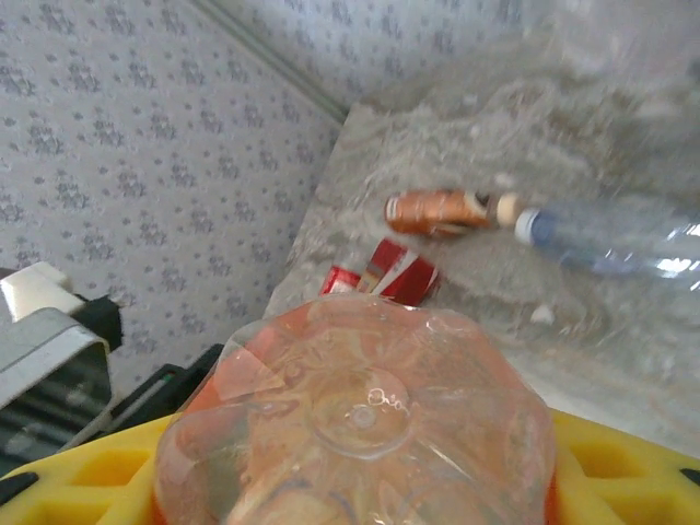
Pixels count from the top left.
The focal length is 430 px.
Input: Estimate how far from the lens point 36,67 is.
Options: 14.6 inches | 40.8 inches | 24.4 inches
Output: 24.4 inches
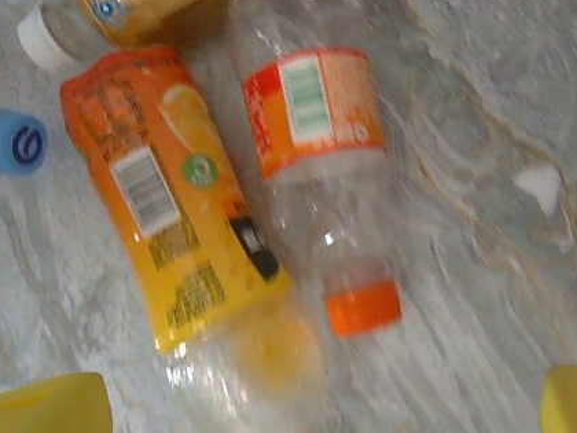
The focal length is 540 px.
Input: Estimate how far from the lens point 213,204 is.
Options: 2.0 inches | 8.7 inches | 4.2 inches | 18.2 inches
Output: 8.7 inches
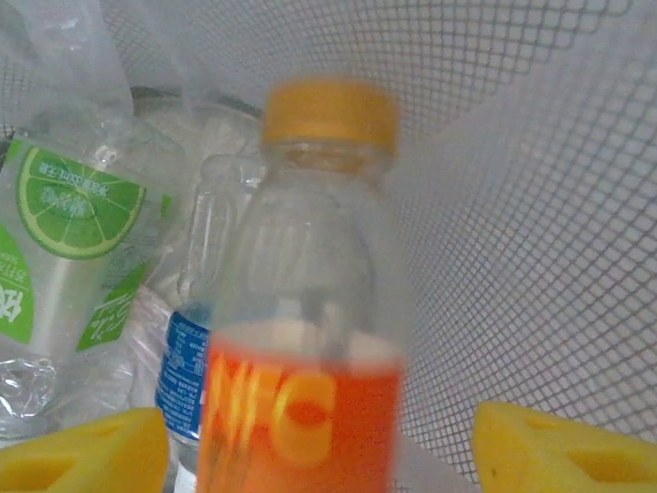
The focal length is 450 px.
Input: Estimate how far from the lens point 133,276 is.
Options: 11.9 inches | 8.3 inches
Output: 8.3 inches
